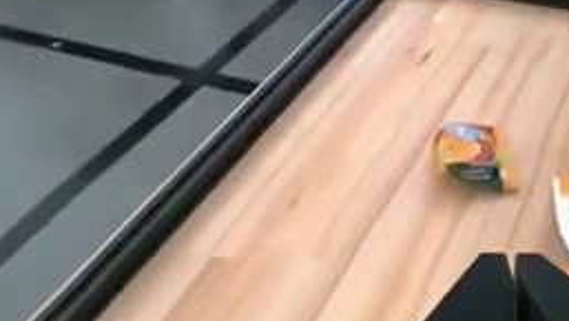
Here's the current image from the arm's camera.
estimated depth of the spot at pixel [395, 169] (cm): 55
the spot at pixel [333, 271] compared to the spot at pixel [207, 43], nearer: spot at pixel [333, 271]
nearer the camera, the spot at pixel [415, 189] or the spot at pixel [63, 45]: spot at pixel [415, 189]
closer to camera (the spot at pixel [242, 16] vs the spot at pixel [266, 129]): spot at pixel [266, 129]
